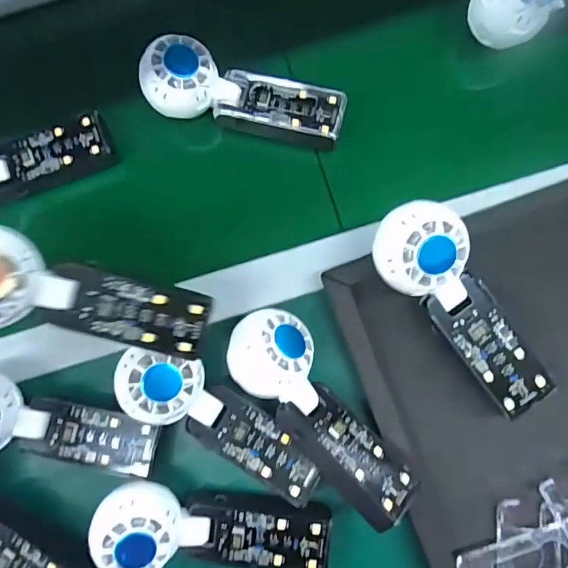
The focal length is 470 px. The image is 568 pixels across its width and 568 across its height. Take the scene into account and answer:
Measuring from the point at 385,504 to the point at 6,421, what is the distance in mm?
281

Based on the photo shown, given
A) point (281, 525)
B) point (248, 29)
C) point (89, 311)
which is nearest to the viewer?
point (89, 311)

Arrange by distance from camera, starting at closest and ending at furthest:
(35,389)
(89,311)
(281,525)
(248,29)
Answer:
(89,311) → (281,525) → (35,389) → (248,29)

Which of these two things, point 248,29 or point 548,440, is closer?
point 548,440

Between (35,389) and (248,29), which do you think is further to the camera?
(248,29)

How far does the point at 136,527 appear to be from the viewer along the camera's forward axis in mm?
321

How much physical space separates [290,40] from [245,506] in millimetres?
536

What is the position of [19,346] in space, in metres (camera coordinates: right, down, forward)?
(-0.227, 0.054, 0.403)

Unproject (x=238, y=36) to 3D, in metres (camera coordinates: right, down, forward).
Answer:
(-0.057, -0.310, 0.588)

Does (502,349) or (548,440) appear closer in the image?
(502,349)

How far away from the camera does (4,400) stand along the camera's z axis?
1.151 feet

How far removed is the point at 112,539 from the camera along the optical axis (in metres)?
0.316

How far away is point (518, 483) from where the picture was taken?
1.180 feet

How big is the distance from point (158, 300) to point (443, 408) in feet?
0.765

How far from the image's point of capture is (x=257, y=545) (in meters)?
0.346

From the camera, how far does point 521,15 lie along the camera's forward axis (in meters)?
0.373

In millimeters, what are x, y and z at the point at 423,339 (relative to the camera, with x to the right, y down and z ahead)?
(111, 44, 372)

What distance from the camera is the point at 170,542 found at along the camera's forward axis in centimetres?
33.0

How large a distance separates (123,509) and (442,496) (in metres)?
0.232

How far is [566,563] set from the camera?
339 millimetres

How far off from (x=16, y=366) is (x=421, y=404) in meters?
0.330

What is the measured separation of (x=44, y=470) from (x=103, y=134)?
0.293 metres

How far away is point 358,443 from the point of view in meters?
0.337
